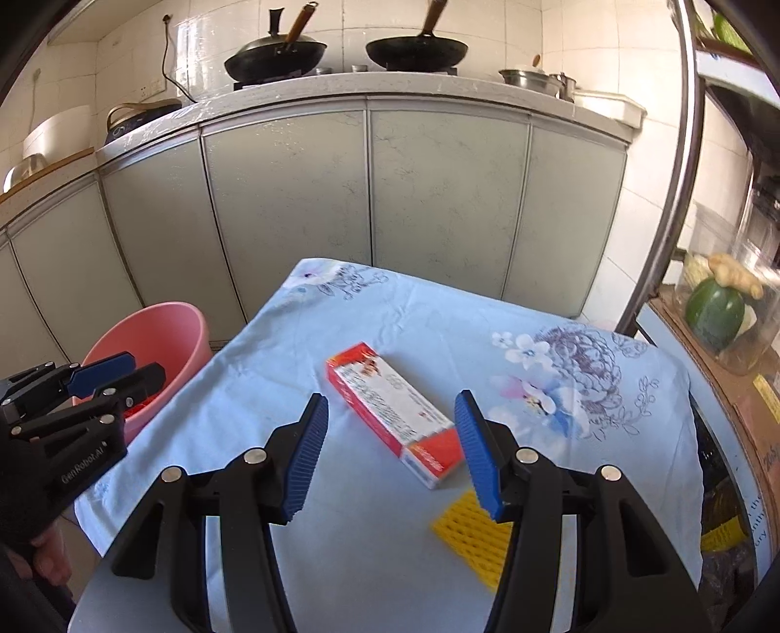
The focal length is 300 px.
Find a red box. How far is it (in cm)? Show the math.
Position in the image: (398, 414)
Edge pixels: (373, 432), (416, 390)
Size in pixels = √((416 − 373)² + (432 − 390)²) = 60 px
Actual size ≈ 4.6 cm
Depth = focal length × actual size ÷ size in pixels = 300 × 4.6 ÷ 60 = 23.0 cm
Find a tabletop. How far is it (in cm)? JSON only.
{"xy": [536, 389], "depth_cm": 25.4}
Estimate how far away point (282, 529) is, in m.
0.16
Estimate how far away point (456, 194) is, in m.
0.68
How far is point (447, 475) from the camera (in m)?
0.20
